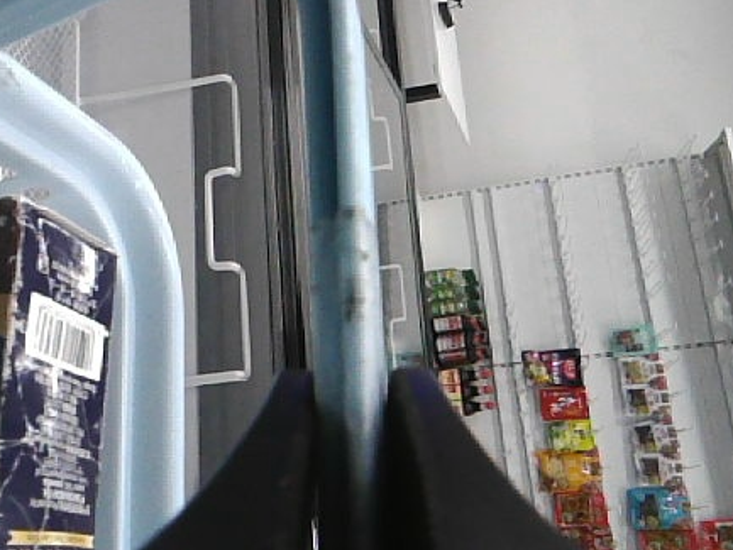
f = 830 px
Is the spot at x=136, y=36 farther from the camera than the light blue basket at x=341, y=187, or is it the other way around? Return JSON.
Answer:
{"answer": "spot at x=136, y=36"}
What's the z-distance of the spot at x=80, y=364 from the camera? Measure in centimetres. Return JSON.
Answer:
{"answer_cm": 21.9}
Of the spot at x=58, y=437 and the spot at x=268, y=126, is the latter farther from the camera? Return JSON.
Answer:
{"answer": true}
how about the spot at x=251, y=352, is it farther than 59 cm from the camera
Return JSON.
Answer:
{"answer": true}
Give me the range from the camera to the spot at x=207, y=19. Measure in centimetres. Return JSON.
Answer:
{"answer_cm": 95.1}
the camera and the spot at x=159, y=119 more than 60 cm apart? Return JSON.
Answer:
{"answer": true}
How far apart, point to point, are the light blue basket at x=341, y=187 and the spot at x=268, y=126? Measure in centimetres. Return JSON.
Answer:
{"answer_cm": 85.5}
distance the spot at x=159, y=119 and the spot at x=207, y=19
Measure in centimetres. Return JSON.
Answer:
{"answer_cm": 13.6}
